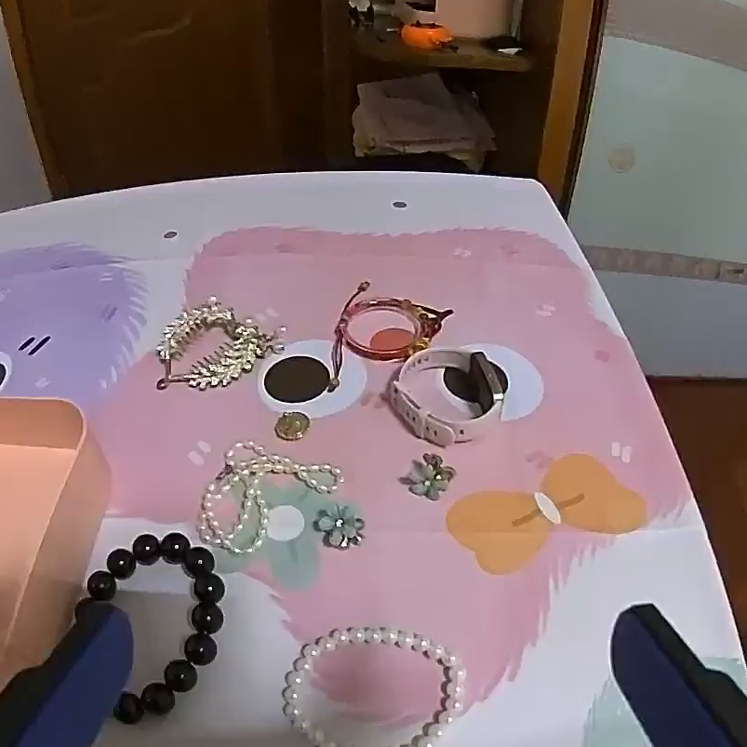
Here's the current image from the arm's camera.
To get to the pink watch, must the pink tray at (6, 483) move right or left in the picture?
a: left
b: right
b
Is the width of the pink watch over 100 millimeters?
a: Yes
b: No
b
